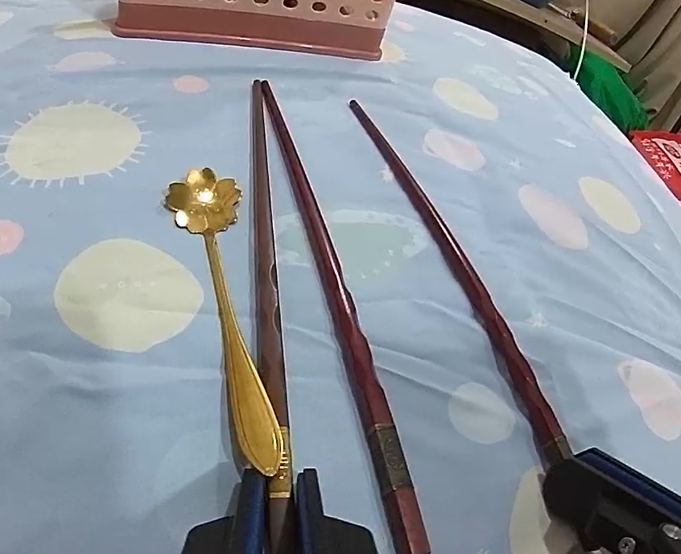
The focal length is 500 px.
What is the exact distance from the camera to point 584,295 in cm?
21.7

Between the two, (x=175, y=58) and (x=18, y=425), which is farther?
(x=175, y=58)

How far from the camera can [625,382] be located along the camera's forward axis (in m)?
0.189

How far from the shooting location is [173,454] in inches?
4.63

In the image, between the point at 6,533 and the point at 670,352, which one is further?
the point at 670,352

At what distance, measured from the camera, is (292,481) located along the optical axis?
0.398 ft

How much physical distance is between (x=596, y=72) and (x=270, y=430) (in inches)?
40.21

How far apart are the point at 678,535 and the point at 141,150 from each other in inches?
9.22

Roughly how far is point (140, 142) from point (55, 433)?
136 mm

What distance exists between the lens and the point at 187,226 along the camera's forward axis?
0.172 meters

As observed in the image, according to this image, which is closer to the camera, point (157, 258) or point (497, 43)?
point (157, 258)

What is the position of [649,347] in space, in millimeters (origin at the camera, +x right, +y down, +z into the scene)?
(155, 28, 211)

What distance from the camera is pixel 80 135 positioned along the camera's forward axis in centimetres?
19.4

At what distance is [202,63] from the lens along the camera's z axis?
264 mm

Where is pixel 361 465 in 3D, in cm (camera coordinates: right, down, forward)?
(0.7, 5.2, 13.1)

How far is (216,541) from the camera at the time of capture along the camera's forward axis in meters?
0.086

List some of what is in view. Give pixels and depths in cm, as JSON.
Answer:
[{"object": "gold flower spoon", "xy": [234, 355], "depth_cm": 14.1}]

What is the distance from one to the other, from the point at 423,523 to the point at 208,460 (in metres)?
0.061
